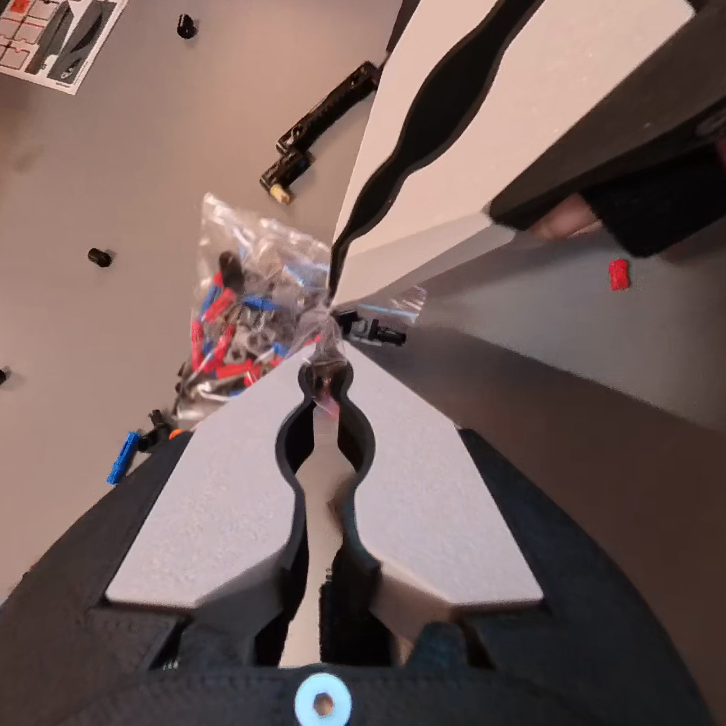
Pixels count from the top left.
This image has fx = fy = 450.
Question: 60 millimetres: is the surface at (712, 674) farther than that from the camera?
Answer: yes

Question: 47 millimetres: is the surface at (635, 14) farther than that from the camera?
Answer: yes

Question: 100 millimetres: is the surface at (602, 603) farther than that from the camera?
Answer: no

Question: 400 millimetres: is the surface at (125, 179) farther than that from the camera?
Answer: no

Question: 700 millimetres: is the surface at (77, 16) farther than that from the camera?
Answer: no

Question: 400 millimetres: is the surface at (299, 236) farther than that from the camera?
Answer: no

